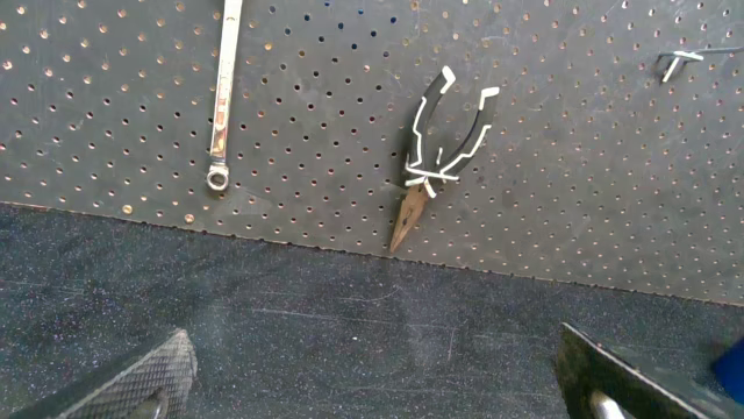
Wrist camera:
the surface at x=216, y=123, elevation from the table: 102 mm
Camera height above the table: 228 mm
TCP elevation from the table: 149 mm
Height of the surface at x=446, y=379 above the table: 0 mm
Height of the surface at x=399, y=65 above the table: 175 mm
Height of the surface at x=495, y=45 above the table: 206 mm
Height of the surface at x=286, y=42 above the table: 173 mm
